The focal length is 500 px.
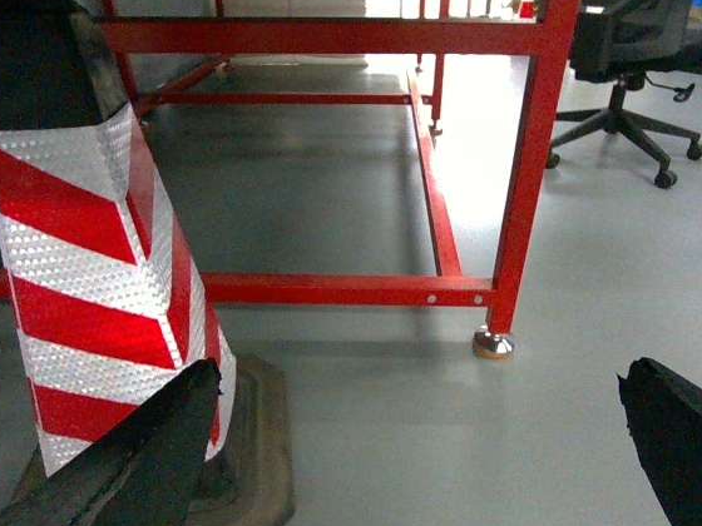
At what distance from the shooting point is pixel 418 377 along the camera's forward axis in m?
0.883

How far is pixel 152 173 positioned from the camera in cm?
55.8

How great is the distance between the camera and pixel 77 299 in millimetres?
510

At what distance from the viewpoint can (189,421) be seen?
0.282 ft

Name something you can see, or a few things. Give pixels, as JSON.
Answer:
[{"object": "office chair", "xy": [638, 38]}]

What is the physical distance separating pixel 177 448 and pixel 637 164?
1.976 meters

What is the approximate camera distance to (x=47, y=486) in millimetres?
67

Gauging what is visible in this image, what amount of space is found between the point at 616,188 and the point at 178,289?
1.448 m

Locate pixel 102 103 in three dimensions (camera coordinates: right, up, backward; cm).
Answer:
(-22.5, 14.5, -46.1)

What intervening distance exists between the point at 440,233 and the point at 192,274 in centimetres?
55.2

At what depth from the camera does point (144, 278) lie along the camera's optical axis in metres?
0.515

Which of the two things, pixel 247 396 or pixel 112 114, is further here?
pixel 247 396

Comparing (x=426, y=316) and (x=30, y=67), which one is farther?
(x=426, y=316)

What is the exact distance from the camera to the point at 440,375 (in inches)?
34.96

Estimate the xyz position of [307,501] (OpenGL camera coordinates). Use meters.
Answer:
(-0.059, -0.326, -0.688)

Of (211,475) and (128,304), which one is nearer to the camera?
(128,304)

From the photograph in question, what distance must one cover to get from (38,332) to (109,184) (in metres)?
0.178

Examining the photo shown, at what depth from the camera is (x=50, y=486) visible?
0.067 meters
